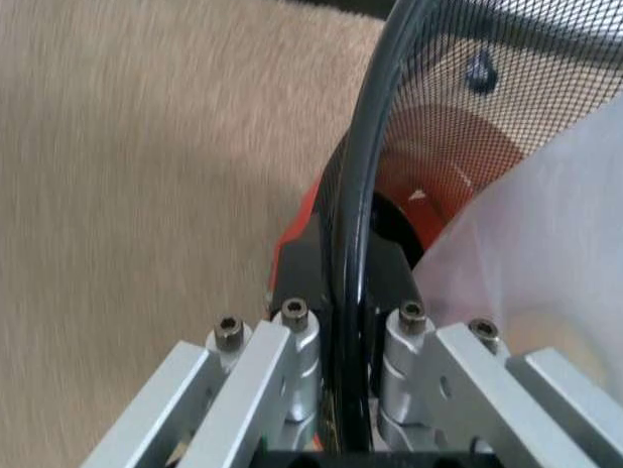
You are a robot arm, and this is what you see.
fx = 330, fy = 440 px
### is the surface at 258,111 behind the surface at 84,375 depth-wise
yes

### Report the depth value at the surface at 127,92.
approx. 357mm

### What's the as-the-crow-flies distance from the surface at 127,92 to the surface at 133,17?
approx. 66mm

